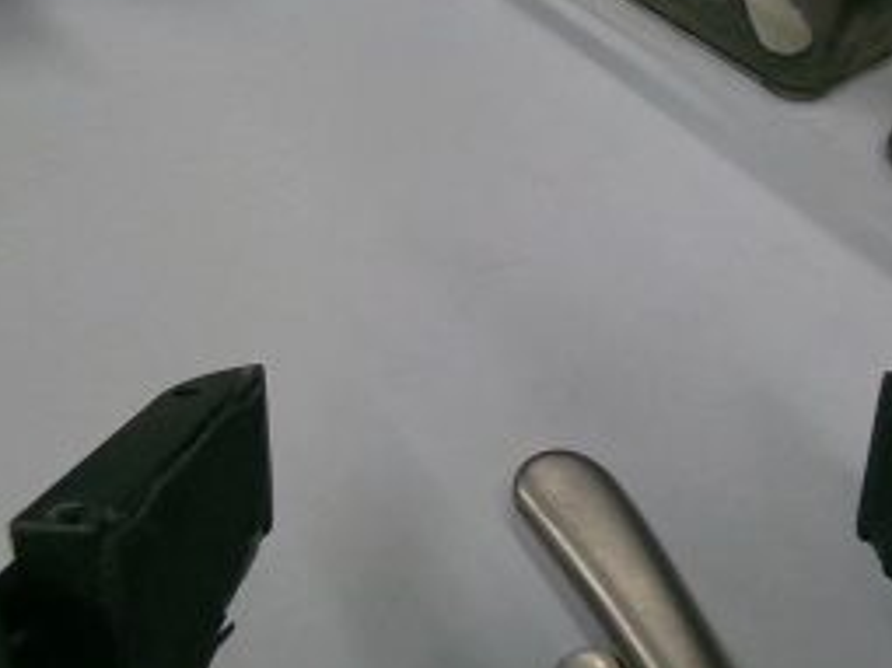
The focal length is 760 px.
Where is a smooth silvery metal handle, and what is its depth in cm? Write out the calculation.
Pixel: (575, 505)
Edge pixels: (612, 640), (685, 592)
Apparent size = √((685 − 612)² + (640 − 592)²) = 87 px
True size ≈ 1.5 cm
Distance from the camera = focal length × true size ÷ apparent size = 760 × 1.5 ÷ 87 = 13.1 cm
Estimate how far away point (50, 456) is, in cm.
15.0
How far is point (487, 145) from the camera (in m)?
0.20
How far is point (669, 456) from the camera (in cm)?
14.4
